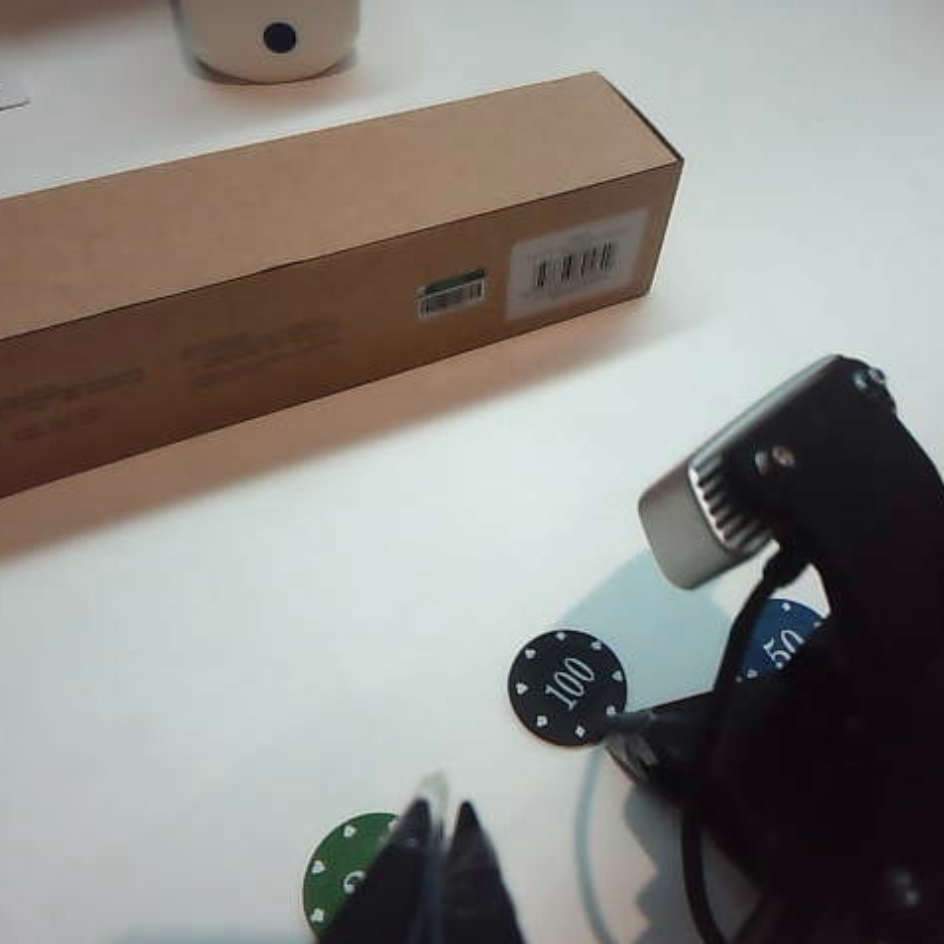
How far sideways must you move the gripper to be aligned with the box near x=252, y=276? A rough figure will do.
81 mm to the left.
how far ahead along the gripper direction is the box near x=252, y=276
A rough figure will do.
220 mm.
